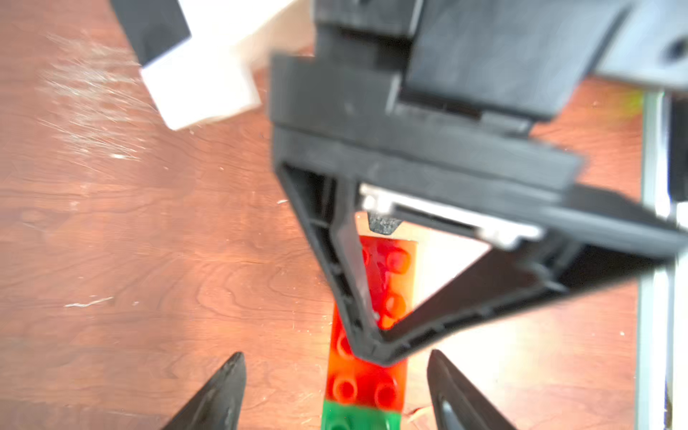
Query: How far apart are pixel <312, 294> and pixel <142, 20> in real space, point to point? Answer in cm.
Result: about 20.5 centimetres
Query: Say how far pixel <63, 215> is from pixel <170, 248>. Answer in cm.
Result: about 12.7 centimetres
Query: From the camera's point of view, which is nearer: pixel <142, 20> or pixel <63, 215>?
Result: pixel <142, 20>
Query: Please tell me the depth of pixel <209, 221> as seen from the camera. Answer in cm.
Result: about 24.5 centimetres
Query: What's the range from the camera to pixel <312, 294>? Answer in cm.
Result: about 23.5 centimetres
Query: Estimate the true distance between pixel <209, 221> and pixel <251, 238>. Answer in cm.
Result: about 4.7 centimetres
